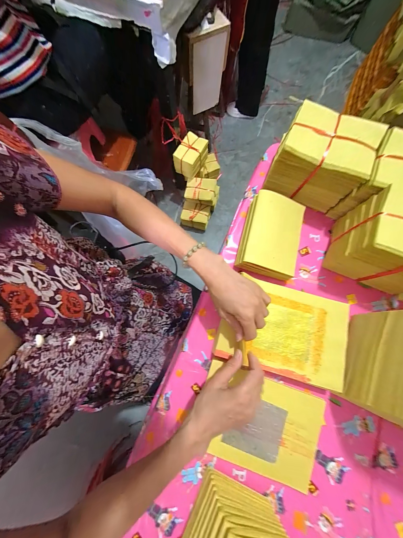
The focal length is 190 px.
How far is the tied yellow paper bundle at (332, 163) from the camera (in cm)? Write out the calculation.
Edge pixels: (343, 114), (305, 206)
True size ≈ 20.9 cm
Size in the image = √((343 - 305)² + (206 - 114)²) = 100 px
Distance = focal length × true size / size in the image = 190 × 20.9 / 100 = 39.7 cm
